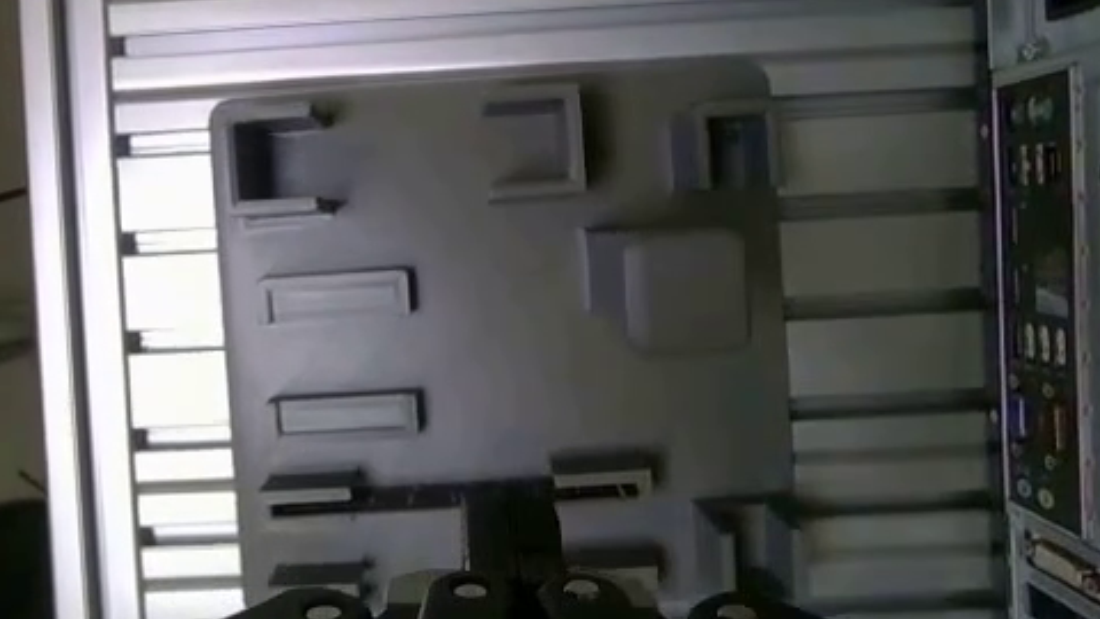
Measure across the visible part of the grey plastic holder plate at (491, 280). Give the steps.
Real size ≈ 21.4 cm
Edge pixels: (230, 358), (781, 326)
Size in pixels = √((781 − 230)² + (358 − 326)²) = 552 px
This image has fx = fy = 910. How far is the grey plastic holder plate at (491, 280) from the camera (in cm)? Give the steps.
Distance from the camera = focal length × real size ÷ size in pixels = 910 × 21.4 ÷ 552 = 35.3 cm
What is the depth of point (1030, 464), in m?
0.324
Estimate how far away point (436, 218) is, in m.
0.350
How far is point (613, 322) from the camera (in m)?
0.349
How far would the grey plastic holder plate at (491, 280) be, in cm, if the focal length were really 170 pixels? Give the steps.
Distance from the camera = focal length × real size ÷ size in pixels = 170 × 21.4 ÷ 552 = 6.6 cm
